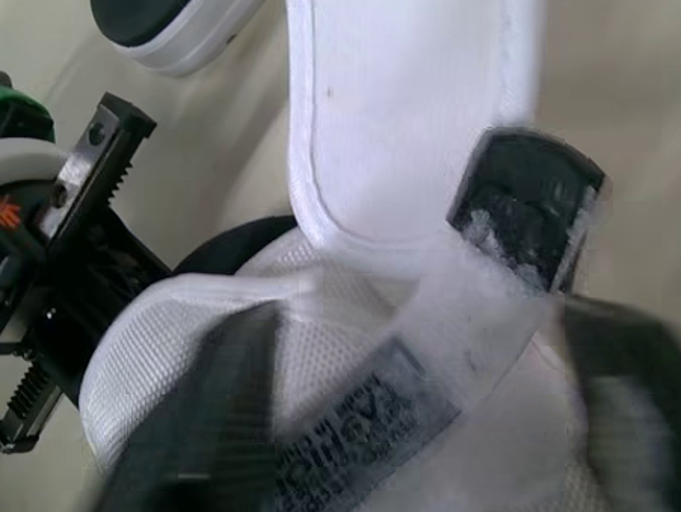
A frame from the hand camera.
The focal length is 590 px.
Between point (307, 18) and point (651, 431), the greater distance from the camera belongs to point (307, 18).
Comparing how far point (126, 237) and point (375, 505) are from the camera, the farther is point (126, 237).
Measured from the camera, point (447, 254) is 9 centimeters away.
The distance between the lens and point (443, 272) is 9 centimeters.
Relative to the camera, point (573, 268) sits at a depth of 8 centimeters.
